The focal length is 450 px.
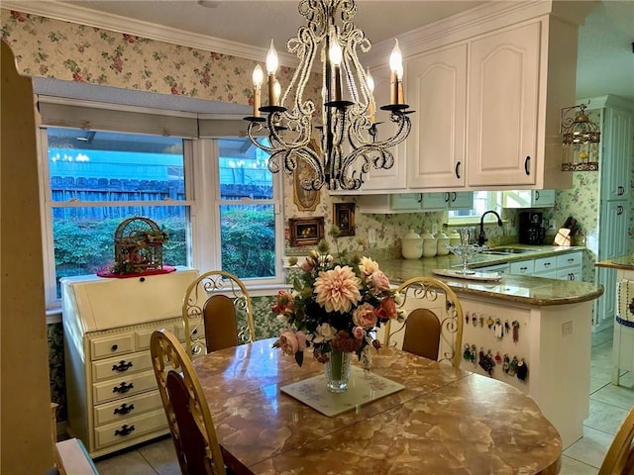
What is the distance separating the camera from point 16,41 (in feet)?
7.44

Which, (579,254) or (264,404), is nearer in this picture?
(264,404)

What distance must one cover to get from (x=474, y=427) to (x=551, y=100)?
177 cm

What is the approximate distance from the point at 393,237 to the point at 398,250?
4.9 inches

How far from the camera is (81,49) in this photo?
2453mm

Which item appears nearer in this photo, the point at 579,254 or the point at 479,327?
the point at 479,327

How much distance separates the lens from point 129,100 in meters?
2.82

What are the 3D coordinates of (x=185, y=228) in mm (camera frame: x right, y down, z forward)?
(-941, -67, 3203)

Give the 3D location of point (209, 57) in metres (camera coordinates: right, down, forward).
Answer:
(-0.69, -1.16, 2.89)

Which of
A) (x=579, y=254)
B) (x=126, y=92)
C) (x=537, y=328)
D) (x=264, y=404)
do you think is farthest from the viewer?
(x=579, y=254)

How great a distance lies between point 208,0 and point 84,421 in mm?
2331

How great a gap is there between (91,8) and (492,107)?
88.7 inches

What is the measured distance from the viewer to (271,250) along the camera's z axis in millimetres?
3404

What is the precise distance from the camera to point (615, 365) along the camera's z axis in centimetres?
337

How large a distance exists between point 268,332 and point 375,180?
4.53ft

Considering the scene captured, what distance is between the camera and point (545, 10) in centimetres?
224

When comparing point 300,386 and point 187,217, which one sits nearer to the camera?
point 300,386

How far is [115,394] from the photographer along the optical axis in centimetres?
245

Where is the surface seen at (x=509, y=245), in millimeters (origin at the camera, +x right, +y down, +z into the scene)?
(2075, 91, 4812)

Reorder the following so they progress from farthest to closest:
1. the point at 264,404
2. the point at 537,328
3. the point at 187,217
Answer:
the point at 187,217
the point at 537,328
the point at 264,404

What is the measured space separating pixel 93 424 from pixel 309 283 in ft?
5.66

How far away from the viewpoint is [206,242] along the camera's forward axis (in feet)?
10.6

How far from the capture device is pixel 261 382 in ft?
5.53
